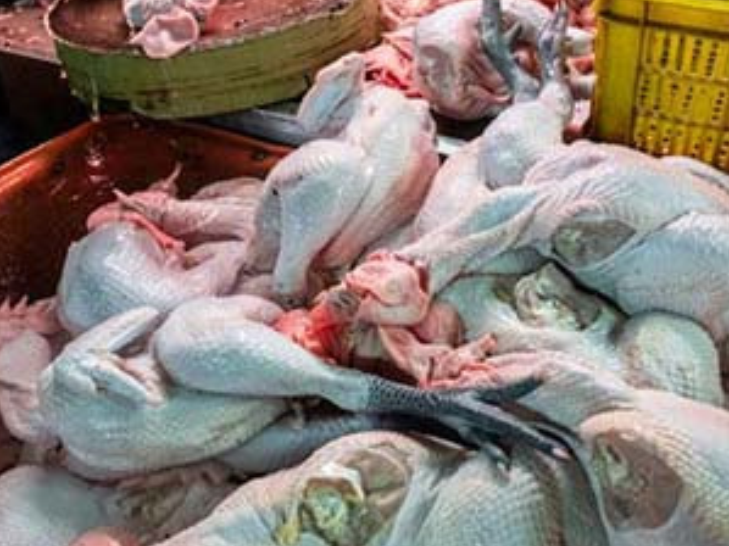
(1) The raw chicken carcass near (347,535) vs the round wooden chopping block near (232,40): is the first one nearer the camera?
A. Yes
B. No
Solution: A. Yes
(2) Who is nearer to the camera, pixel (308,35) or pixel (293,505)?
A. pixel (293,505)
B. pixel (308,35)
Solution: A. pixel (293,505)
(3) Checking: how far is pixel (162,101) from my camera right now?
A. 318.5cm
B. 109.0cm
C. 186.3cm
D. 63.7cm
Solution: B. 109.0cm
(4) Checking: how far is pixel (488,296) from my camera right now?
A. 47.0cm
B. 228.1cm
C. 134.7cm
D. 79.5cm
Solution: D. 79.5cm
